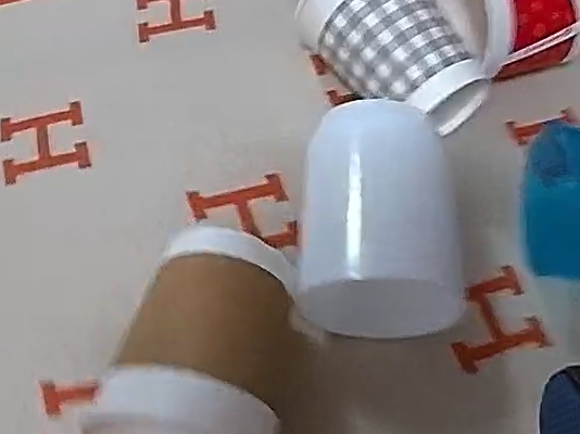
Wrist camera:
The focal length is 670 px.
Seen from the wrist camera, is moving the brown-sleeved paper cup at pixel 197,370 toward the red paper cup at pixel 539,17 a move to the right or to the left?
right
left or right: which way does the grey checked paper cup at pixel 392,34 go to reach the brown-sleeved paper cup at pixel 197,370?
left
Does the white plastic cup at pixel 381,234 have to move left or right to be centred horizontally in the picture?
left
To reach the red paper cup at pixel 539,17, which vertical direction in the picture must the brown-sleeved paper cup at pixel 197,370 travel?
up
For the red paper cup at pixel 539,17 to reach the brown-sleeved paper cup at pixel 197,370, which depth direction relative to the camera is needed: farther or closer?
closer
